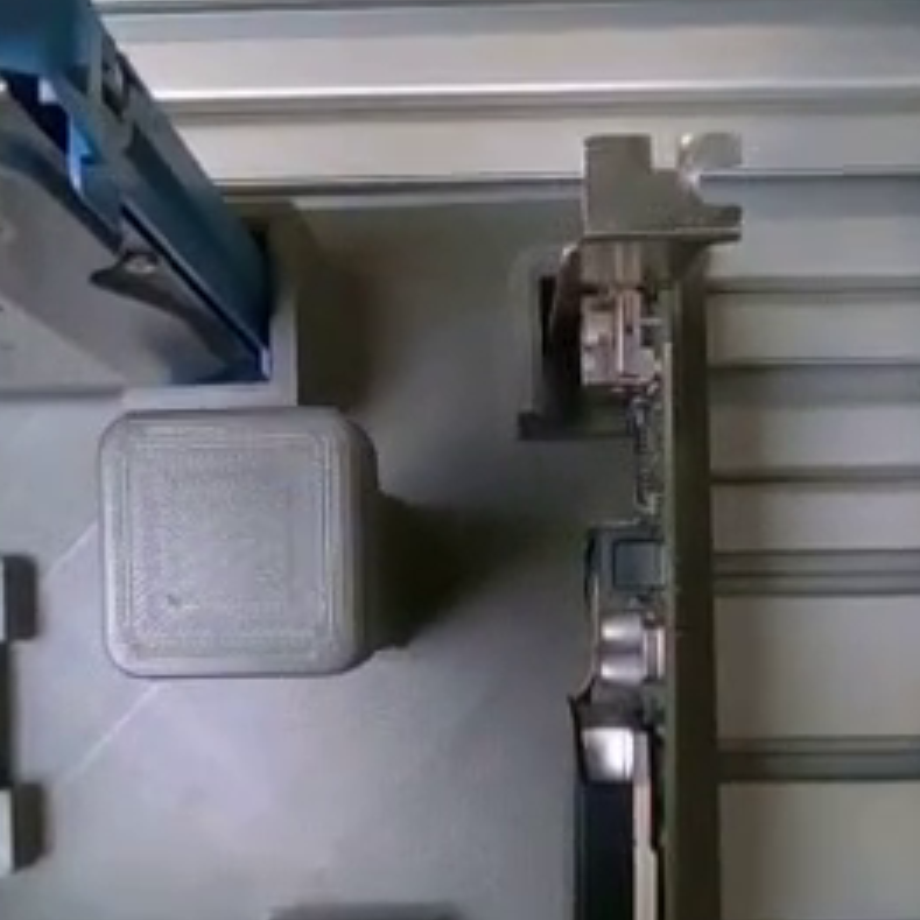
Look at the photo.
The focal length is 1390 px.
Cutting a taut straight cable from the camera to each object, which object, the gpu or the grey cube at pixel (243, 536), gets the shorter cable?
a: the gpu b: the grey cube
b: the grey cube
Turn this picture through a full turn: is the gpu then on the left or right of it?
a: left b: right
b: right
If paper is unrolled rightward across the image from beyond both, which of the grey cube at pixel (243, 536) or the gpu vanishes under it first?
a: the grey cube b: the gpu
a: the grey cube
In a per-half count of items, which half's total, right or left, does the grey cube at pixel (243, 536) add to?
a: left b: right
a: left
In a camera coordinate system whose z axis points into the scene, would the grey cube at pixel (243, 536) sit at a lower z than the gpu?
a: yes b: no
a: yes
